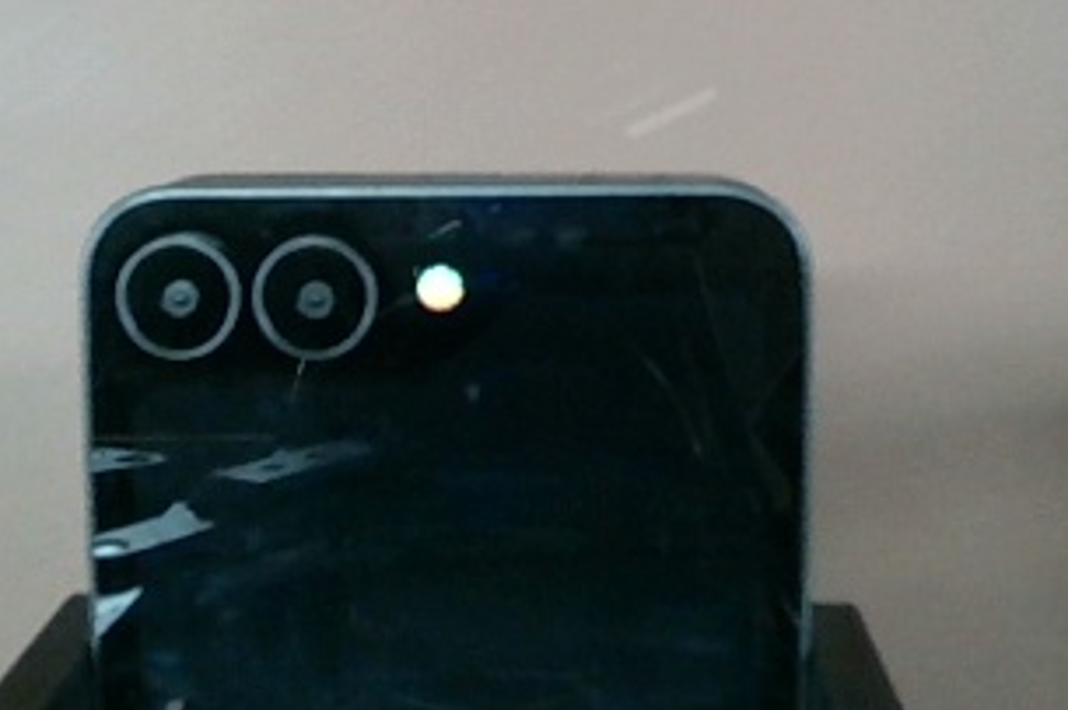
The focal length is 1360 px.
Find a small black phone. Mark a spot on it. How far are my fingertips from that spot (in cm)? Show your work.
Where the fingertips would meet: at (473, 655), depth ≈ 16.4 cm
Small black phone: at (449, 445), depth ≈ 13.5 cm
Forward = object depth − fingertip depth = 13.5 − 16.4 = -2.9 cm
Right of the fingertips ≈ 0.0 cm
Down from the fingertips ≈ -3.1 cm
Distance = √(forward² + right² + down²) = √((-2.9)² + 0.0² + (-3.1)²) = 4.2 cm
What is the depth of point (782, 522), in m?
0.138
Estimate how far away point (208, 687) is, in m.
0.135
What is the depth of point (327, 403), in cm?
13.5
